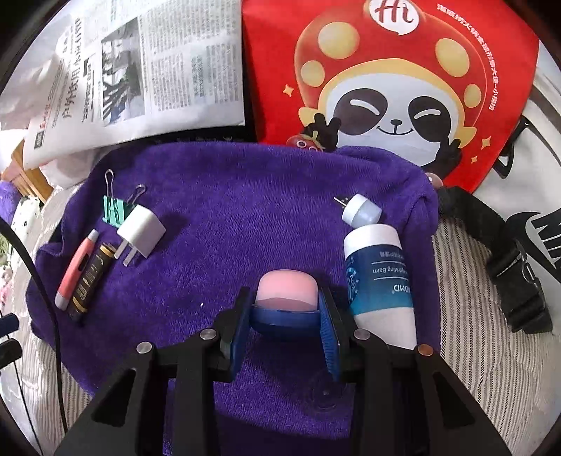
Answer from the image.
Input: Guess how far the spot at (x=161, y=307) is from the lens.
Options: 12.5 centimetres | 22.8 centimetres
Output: 12.5 centimetres
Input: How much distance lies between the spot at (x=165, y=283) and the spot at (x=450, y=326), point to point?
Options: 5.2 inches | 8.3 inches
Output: 8.3 inches
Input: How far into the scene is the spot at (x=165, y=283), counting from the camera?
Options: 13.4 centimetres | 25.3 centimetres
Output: 13.4 centimetres
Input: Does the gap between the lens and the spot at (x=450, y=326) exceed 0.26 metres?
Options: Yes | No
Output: No
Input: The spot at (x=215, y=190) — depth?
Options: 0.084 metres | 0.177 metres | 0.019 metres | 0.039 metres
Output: 0.177 metres
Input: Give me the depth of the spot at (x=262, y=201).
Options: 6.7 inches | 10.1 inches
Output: 6.7 inches
